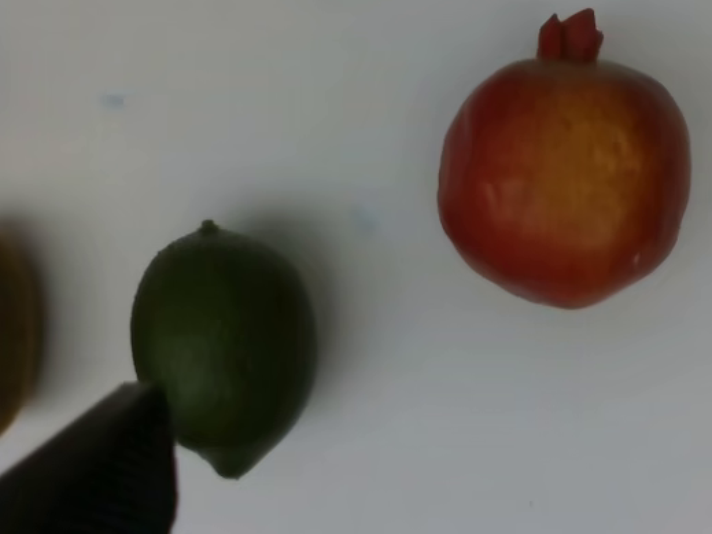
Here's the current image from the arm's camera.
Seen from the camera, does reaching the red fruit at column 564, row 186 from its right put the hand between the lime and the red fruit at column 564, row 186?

no

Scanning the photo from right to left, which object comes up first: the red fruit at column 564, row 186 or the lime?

the red fruit

